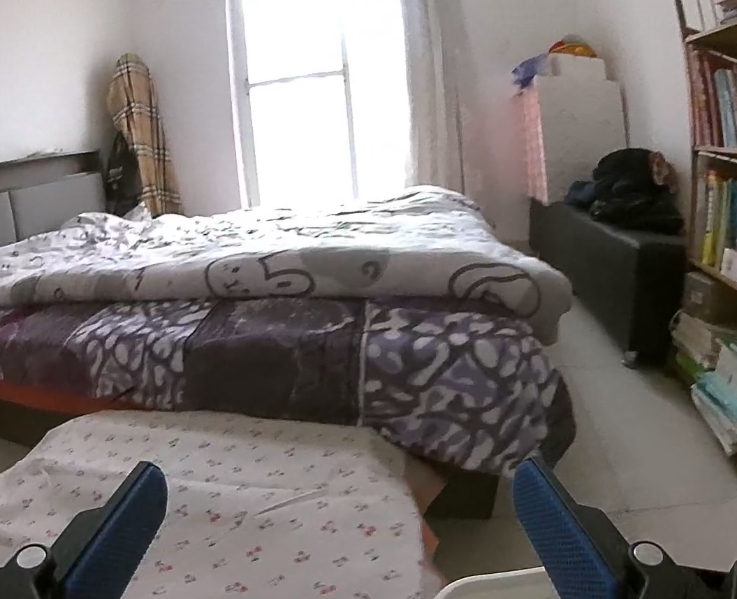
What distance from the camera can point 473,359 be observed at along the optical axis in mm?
535

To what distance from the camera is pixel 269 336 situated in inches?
23.48

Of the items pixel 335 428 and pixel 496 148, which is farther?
pixel 496 148

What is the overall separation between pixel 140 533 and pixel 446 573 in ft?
2.044

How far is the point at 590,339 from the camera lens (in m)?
1.343

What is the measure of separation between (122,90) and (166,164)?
62.1 centimetres

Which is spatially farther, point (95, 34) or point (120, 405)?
point (95, 34)

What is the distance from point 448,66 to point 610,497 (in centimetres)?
228.0

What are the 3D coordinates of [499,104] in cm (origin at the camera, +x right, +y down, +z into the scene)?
(75.6, -113.1, 222.5)

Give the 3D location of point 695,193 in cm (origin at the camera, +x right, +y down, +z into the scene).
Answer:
(88.1, -31.2, 89.0)

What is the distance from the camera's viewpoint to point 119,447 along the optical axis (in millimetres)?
472

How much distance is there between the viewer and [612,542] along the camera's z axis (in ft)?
0.226

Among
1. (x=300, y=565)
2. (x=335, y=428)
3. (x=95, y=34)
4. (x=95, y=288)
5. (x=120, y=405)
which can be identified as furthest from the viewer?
(x=95, y=34)

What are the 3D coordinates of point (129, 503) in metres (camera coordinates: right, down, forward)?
(-0.055, 0.046, 0.080)

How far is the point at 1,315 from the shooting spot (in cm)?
84.7

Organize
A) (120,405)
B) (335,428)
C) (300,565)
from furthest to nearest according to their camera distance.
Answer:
(120,405), (335,428), (300,565)

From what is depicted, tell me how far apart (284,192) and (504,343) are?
2.387 metres

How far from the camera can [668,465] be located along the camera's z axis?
2.354 ft

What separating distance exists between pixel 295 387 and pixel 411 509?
24.3cm

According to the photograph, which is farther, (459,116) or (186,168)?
(186,168)

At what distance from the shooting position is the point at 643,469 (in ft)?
2.377

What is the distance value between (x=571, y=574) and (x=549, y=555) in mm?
11

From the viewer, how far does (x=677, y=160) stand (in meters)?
1.288
